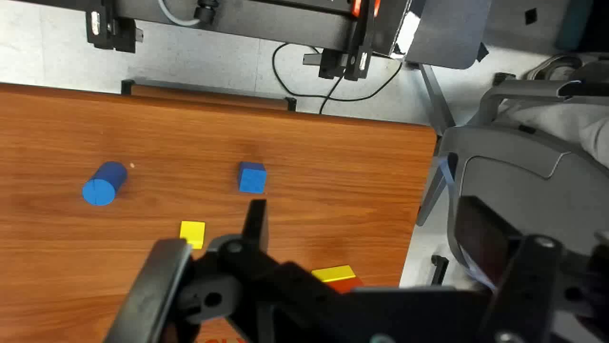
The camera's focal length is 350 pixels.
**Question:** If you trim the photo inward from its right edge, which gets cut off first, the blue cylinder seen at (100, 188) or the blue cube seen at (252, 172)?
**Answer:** the blue cube

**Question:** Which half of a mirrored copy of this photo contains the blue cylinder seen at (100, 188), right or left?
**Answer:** right

